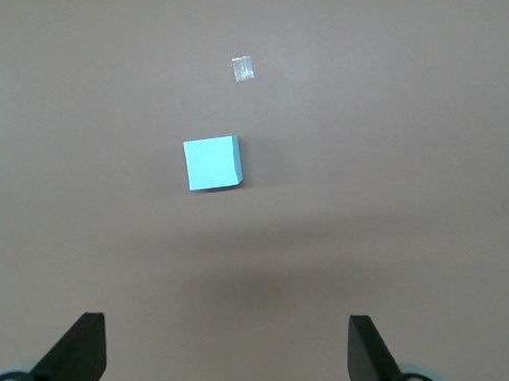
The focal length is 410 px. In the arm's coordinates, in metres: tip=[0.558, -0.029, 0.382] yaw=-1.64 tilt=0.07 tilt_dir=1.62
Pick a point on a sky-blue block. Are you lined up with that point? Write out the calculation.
Sky-blue block: at (212, 158)
Where the gripper would land: (266, 185)
Gap right in the image ≈ -0.064 m
Gap up in the image ≈ 0.042 m
Image right, in the arm's axes = (cos(yaw), sin(yaw)) = (cos(-1.64), sin(-1.64)) = (-0.069, -0.998)
Image up, in the arm's axes = (-sin(yaw), cos(yaw)) = (0.998, -0.069)
Move = gap right * image right + gap up * image up = -0.064 * (-0.069, -0.998) + 0.042 * (0.998, -0.069) = (0.046, 0.061) m
Target = tip + move = (0.558, -0.029) + (0.046, 0.061) = (0.604, 0.032) m
Length of the move = sqrt(0.046^2 + 0.061^2) = 0.076 m
Lined up (within 0.02 m)? 0.076 >= 0.02, so no
